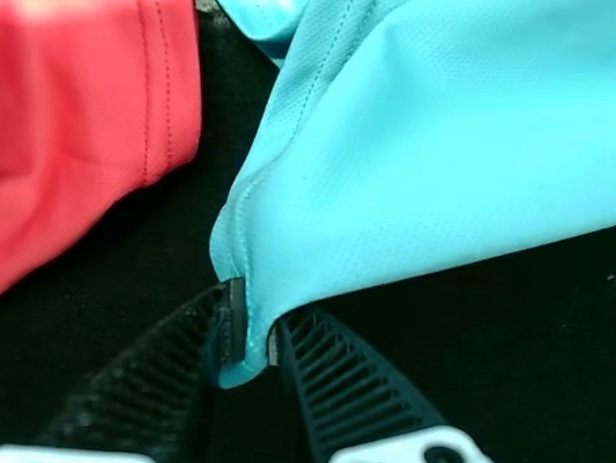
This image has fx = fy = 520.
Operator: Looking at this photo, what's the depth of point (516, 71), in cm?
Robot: ~16.0 centimeters
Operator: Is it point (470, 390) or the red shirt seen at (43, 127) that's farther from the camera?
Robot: point (470, 390)
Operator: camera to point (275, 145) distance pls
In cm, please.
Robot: ~16.5 centimeters
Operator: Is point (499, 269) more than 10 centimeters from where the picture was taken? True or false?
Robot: true
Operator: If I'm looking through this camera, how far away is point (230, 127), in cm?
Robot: ~18.8 centimeters
